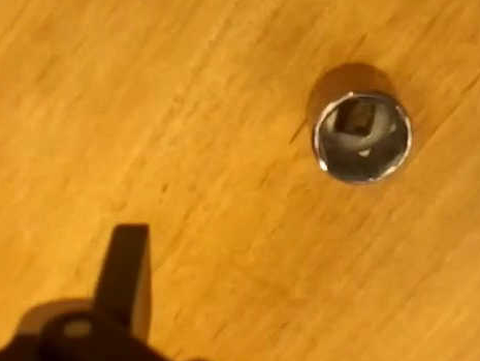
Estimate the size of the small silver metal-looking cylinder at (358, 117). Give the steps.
True size ≈ 3.6 cm
Opposite edges: (351, 65), (368, 182)
Size in pixels = √((368 − 351)² + (182 − 65)²) = 118 px
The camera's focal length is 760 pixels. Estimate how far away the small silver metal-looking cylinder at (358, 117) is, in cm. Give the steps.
Depth = focal length × true size / size in pixels = 760 × 3.6 / 118 = 23.2 cm
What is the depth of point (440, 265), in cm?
25.1
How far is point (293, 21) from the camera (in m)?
0.224
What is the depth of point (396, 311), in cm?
25.9
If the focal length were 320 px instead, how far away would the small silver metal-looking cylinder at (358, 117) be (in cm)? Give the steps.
Depth = focal length × true size / size in pixels = 320 × 3.6 / 118 = 9.8 cm
